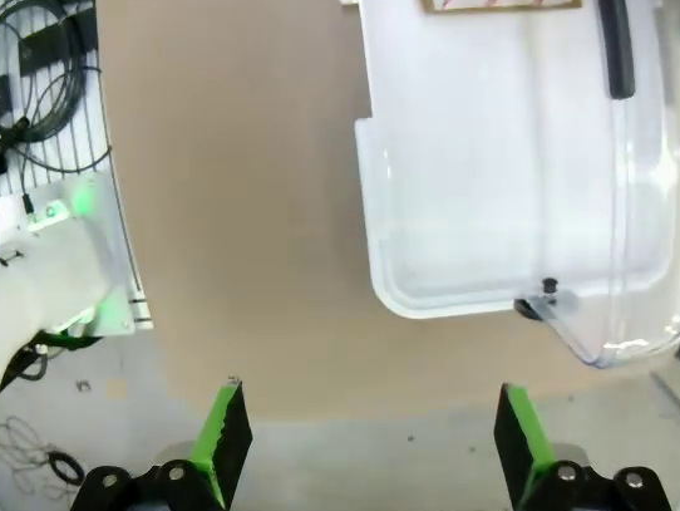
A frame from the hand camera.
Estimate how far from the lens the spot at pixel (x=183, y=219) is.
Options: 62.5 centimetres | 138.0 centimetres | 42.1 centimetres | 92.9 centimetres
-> 42.1 centimetres
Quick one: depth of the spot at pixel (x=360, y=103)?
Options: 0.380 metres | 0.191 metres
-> 0.380 metres
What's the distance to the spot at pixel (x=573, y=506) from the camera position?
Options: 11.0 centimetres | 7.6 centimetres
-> 7.6 centimetres
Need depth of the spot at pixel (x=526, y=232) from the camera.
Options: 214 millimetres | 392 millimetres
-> 392 millimetres
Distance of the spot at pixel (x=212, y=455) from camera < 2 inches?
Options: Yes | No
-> No
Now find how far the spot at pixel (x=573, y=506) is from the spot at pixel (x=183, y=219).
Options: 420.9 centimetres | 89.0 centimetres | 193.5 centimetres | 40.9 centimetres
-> 40.9 centimetres
